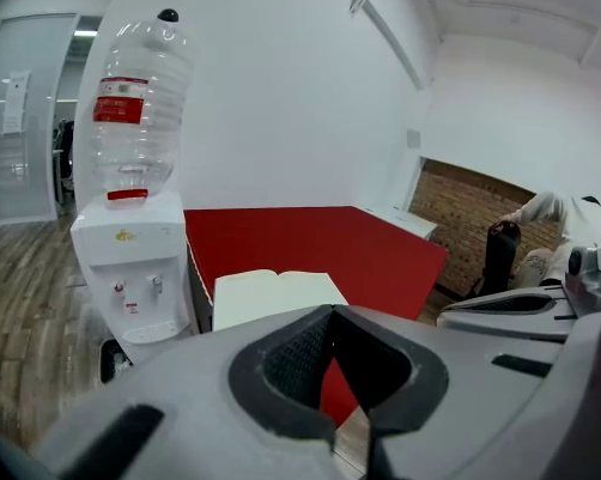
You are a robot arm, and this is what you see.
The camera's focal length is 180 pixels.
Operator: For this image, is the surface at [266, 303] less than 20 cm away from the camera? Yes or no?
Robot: No
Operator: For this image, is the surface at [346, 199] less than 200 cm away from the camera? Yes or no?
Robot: Yes
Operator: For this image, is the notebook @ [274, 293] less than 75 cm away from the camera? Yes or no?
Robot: Yes
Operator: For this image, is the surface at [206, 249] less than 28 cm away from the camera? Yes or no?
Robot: No
